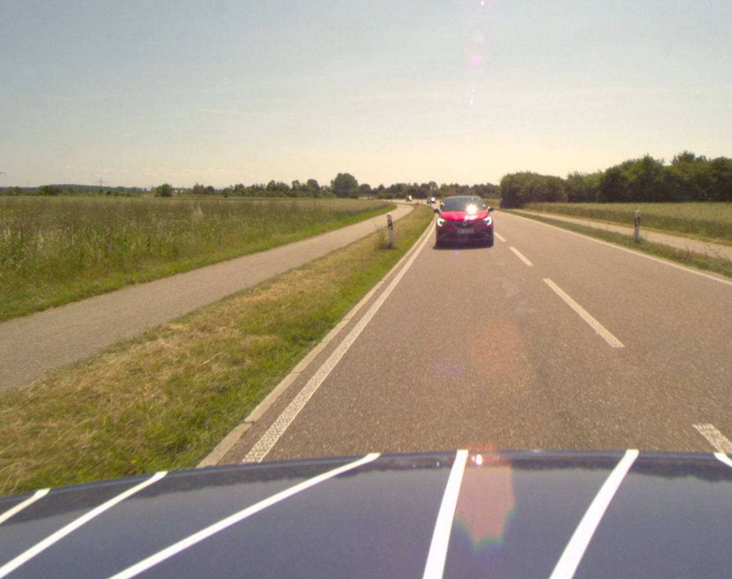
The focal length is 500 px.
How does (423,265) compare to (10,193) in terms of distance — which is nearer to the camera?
(423,265)

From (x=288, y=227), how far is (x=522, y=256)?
57.3ft

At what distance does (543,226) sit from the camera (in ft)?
76.7

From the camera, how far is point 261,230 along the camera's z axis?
24.6m

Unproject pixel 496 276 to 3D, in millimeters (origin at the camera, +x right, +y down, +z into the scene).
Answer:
(2740, -254, 10214)

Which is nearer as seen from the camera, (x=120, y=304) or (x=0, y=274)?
(x=120, y=304)

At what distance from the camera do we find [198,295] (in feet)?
38.2

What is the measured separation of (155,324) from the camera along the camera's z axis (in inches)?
364

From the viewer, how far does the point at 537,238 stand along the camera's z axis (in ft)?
58.2

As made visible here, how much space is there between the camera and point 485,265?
11.9 m

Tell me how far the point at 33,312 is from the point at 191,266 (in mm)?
5537

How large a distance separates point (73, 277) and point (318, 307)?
702cm

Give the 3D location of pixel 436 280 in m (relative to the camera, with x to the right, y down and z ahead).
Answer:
(1.47, -0.18, 10.14)

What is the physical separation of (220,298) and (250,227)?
43.2 ft

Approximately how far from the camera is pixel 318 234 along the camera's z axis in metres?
26.5

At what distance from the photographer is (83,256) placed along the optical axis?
14142 mm

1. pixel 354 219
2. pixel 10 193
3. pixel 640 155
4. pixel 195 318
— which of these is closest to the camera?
pixel 195 318

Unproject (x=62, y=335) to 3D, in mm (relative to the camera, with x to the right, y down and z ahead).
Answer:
(-4409, 587, 8837)

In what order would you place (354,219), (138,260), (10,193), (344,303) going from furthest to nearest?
1. (10,193)
2. (354,219)
3. (138,260)
4. (344,303)

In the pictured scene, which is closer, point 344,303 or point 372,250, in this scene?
point 344,303

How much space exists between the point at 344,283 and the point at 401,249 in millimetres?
6062

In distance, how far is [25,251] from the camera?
43.9 feet

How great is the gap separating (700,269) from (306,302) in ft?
25.3
